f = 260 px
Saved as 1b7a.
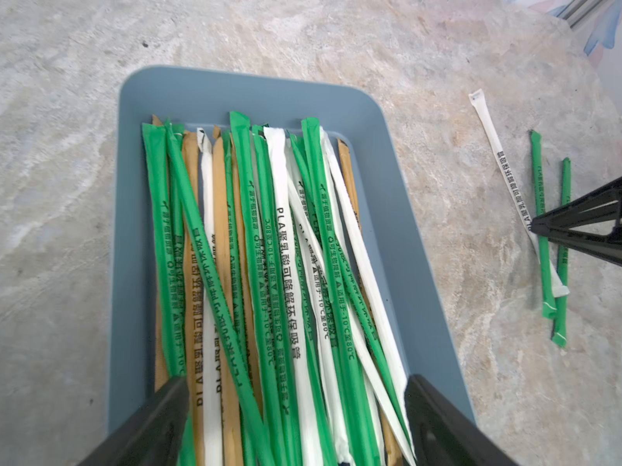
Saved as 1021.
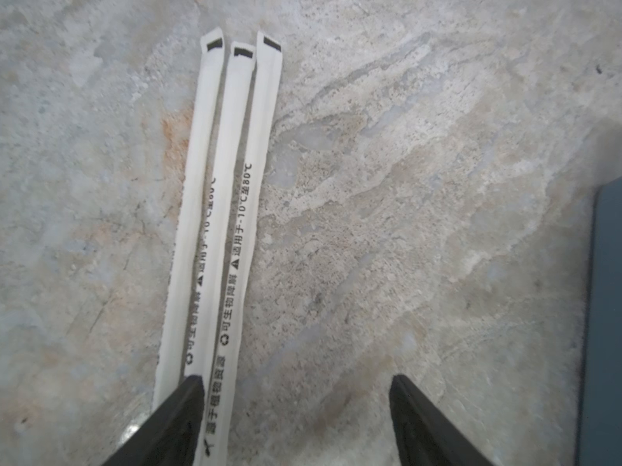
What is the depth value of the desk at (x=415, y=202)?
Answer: approx. 14.1 cm
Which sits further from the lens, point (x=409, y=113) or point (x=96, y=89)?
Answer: point (x=409, y=113)
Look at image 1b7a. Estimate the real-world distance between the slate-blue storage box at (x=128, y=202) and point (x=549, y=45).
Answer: approx. 65.9 cm
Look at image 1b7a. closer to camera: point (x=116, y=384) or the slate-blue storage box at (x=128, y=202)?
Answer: point (x=116, y=384)
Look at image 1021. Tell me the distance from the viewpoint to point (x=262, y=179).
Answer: approx. 12.7 cm
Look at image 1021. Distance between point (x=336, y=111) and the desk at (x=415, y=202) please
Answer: approx. 6.2 cm
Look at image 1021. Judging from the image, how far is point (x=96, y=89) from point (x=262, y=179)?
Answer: approx. 8.8 cm
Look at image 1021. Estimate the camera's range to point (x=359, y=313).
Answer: approx. 12.3 cm
